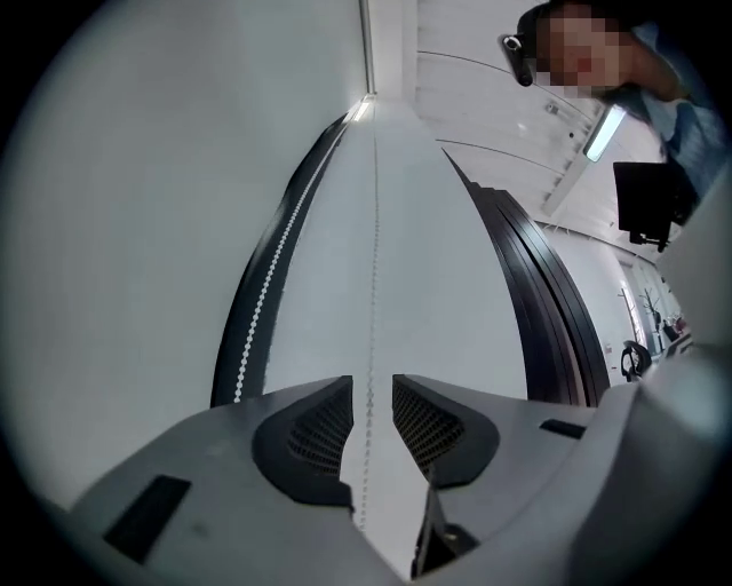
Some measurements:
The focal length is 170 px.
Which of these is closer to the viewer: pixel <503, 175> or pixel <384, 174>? pixel <384, 174>
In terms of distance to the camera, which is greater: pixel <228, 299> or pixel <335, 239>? pixel <335, 239>
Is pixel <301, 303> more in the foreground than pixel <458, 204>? Yes.
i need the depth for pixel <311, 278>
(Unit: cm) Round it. 18
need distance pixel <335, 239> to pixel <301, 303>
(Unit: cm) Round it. 9
